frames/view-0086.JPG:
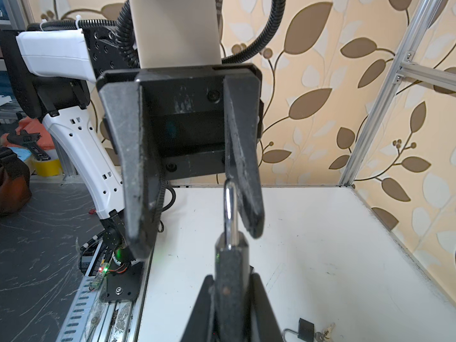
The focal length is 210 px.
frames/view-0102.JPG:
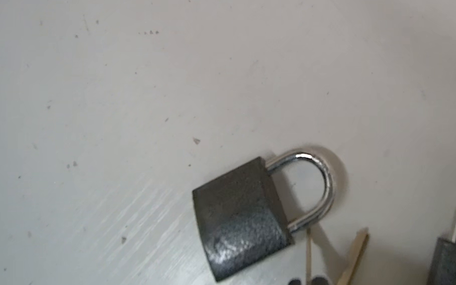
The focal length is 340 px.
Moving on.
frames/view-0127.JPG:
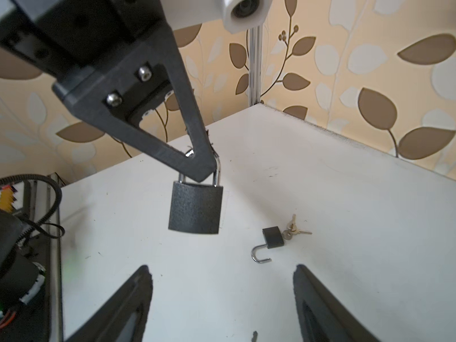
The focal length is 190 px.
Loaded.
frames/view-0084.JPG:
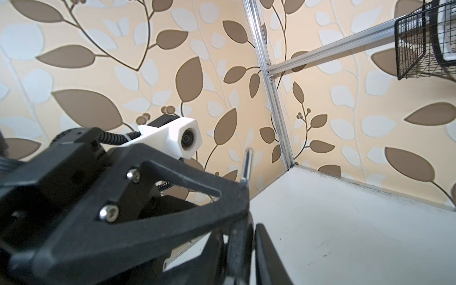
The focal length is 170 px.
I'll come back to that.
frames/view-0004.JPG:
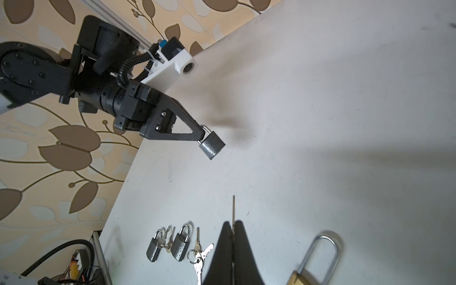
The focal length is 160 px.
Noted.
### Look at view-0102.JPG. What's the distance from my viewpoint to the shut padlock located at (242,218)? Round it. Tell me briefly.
About 12 cm.

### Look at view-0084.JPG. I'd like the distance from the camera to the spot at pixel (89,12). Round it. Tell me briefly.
Looks like 47 cm.

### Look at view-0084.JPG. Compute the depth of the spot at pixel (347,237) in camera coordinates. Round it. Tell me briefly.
It's about 41 cm away.

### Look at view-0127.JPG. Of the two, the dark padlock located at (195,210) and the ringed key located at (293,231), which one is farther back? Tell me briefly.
Probably the ringed key.

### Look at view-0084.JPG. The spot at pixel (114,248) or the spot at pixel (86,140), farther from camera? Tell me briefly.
Looks like the spot at pixel (86,140).

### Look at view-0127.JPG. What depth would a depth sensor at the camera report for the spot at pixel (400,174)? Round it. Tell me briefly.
Somewhere near 44 cm.

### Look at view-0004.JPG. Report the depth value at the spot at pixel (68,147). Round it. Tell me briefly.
56 cm.

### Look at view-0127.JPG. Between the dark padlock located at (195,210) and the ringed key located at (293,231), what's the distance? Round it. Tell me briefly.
Somewhere around 28 cm.

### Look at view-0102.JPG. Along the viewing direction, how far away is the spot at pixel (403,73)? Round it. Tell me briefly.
About 12 cm from the camera.

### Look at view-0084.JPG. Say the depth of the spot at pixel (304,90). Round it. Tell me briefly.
Around 62 cm.

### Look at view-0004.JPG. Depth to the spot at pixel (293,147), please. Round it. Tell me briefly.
I'd estimate 22 cm.

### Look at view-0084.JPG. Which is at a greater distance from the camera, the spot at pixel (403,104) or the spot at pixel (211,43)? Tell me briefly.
The spot at pixel (211,43) sits farther back.

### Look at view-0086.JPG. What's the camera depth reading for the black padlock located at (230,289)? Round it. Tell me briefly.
Roughly 7 cm.

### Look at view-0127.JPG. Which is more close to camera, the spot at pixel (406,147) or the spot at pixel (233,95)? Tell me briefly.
The spot at pixel (406,147) is in front.

